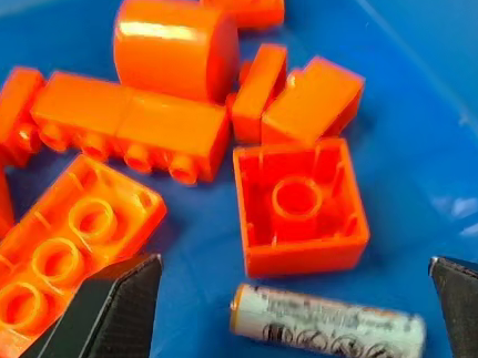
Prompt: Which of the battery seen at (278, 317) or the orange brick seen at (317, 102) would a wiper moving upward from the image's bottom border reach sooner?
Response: the battery

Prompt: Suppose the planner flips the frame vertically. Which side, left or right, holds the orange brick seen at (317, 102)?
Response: right

